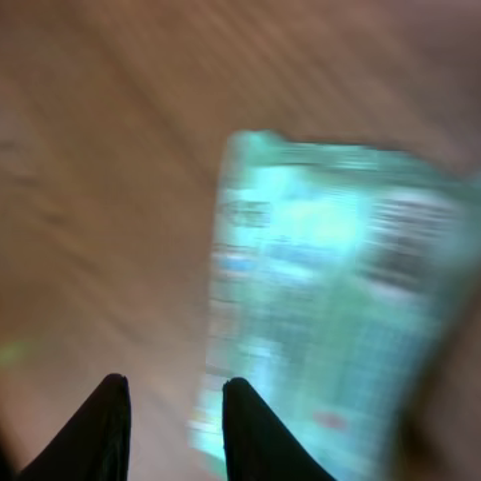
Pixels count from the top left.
How far forward until the jaws are level with the teal packet? Answer: Approximately 6.0 cm
Where is the teal packet left-right relative to the gripper fingers, and how far? Answer: Right 6.0 cm
